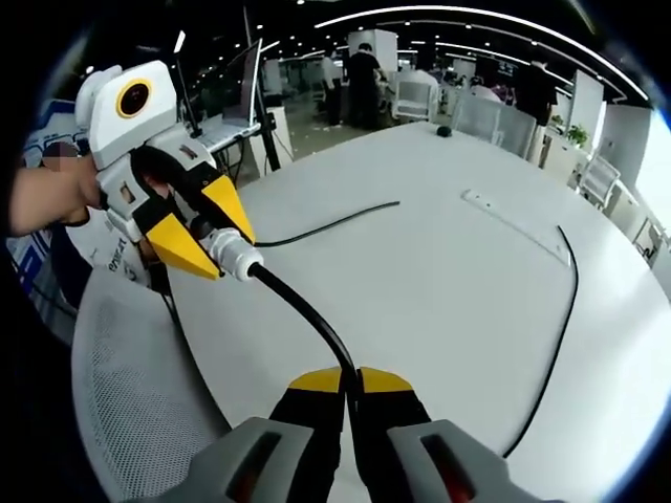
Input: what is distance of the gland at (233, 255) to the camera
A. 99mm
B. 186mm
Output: A
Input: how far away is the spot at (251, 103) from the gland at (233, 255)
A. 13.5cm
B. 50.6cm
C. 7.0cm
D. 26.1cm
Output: B
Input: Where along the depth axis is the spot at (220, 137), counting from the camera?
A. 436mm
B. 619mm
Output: A
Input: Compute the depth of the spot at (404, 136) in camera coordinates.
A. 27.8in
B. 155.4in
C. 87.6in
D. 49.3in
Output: A
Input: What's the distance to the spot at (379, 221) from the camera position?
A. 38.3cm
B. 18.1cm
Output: A
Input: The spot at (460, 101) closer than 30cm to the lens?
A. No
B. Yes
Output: A
